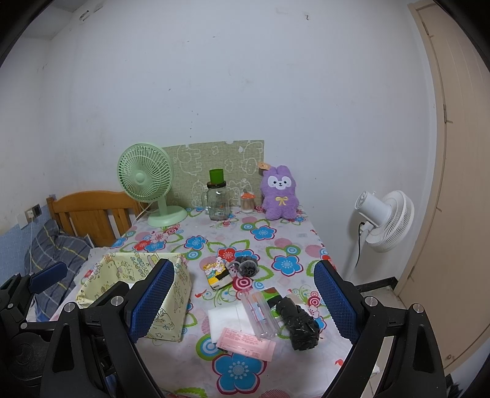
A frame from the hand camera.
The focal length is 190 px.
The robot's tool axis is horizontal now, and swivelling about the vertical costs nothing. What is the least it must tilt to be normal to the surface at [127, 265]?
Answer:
7 degrees.
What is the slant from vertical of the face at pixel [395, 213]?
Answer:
30 degrees.
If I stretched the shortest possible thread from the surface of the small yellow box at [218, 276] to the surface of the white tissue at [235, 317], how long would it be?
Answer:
72 millimeters.
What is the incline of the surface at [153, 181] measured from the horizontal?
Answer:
79 degrees.
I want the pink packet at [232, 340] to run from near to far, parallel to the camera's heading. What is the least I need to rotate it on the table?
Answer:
73 degrees.
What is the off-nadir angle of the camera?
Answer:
70 degrees.
